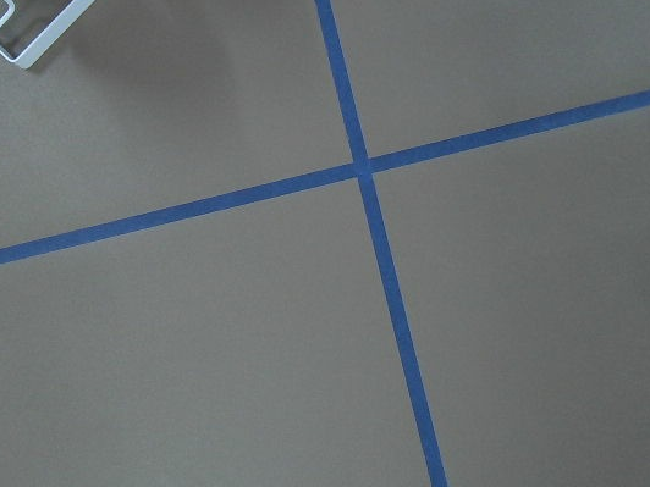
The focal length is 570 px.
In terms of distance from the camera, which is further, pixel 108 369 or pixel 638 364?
pixel 108 369

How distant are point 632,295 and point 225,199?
268 millimetres

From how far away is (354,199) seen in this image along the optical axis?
0.37 meters

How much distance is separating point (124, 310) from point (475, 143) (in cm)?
25.5

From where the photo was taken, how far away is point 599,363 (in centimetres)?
35.5

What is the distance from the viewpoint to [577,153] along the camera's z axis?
0.36 m

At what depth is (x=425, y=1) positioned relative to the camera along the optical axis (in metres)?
0.37

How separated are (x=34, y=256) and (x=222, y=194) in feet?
0.44

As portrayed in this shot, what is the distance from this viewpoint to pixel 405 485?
36.4 centimetres

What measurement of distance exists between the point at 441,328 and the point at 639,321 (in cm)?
12.4

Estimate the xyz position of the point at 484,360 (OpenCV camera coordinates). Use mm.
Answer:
(102, 75, 361)

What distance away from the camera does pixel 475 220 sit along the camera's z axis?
14.28 inches

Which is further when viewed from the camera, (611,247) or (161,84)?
(161,84)

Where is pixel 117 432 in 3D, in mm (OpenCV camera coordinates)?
(-136, 125, 380)

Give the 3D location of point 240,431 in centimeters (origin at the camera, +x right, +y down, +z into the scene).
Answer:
(-5.5, 12.3, 37.4)

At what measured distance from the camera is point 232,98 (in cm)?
37.7

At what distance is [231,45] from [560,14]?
215mm

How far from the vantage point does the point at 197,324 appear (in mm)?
377

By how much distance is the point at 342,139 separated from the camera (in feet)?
1.22

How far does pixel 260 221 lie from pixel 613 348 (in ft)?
0.79
